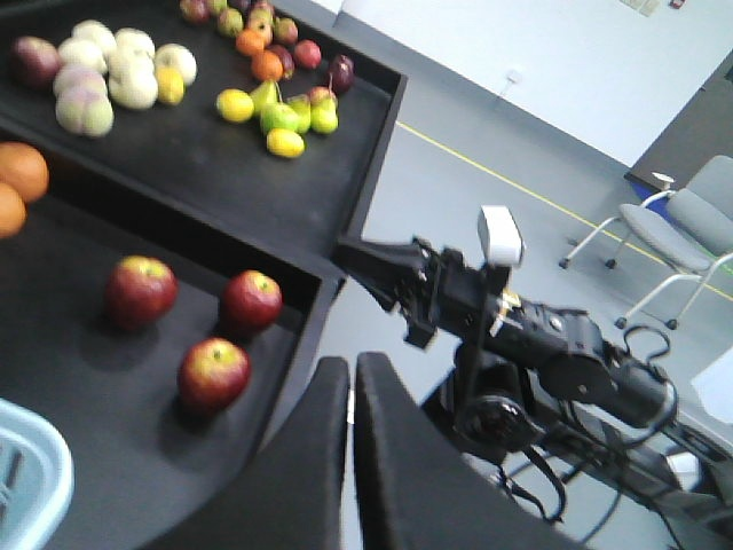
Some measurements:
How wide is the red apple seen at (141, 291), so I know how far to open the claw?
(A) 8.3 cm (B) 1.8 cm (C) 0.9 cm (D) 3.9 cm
A
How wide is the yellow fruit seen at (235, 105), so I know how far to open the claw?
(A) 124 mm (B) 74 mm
B
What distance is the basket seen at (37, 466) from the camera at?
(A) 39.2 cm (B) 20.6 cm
A
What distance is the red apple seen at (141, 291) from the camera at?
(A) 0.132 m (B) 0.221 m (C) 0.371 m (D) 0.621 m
D
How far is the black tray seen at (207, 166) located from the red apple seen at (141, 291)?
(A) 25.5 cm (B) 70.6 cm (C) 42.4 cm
C
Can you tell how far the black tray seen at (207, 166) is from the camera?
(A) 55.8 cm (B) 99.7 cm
B
